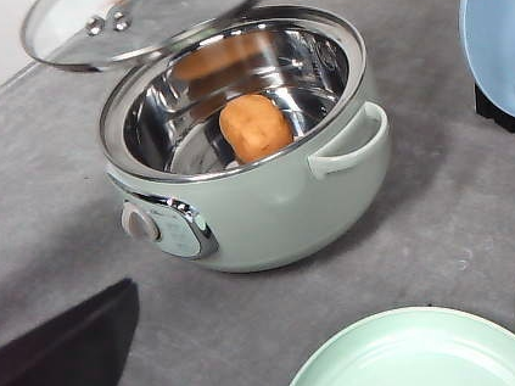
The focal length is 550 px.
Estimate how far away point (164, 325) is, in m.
0.47
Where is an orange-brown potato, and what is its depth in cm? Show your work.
Location: (253, 127)
Edge pixels: (227, 139), (280, 112)
Size in the image = √((280 − 227)² + (139 − 112)²) = 59 px
Real size ≈ 5.6 cm
Distance from the camera = focal length × real size ÷ size in the image = 550 × 5.6 ÷ 59 = 52.2 cm
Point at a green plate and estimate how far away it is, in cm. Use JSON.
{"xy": [413, 382], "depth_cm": 38.3}
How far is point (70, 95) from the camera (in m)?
0.80
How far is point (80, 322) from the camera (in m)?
0.10
